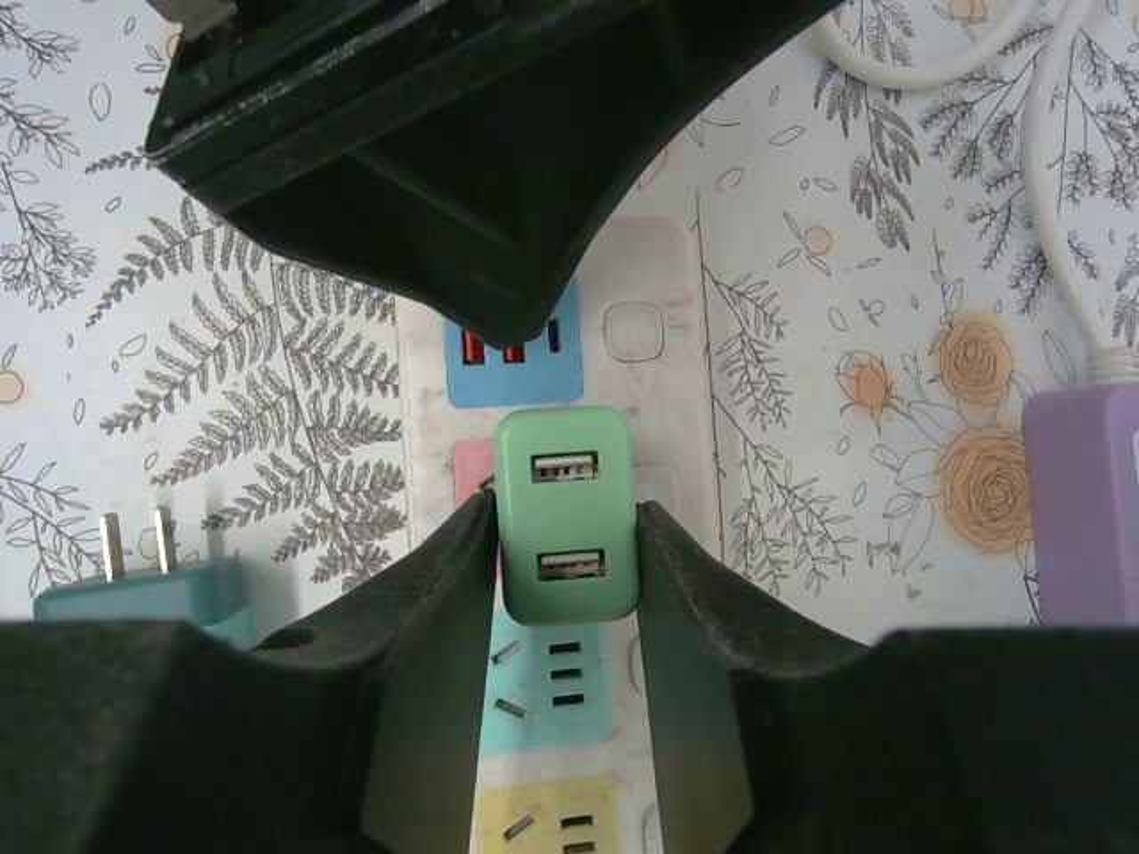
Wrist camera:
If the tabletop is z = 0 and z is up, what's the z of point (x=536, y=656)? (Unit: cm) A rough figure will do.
3 centimeters
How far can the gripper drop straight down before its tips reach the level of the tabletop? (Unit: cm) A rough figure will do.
5 centimeters
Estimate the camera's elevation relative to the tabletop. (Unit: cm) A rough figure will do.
20 centimeters
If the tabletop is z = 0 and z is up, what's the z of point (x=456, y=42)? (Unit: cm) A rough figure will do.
13 centimeters
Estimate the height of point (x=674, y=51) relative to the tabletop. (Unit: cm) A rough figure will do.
13 centimeters
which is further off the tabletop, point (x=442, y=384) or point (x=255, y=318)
point (x=442, y=384)
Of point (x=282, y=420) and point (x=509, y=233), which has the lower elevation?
point (x=282, y=420)
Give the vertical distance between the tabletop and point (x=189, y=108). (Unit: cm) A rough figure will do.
12 centimeters
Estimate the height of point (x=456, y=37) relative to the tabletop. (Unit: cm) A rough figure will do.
13 centimeters
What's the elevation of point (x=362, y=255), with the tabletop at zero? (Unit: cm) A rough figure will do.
9 centimeters
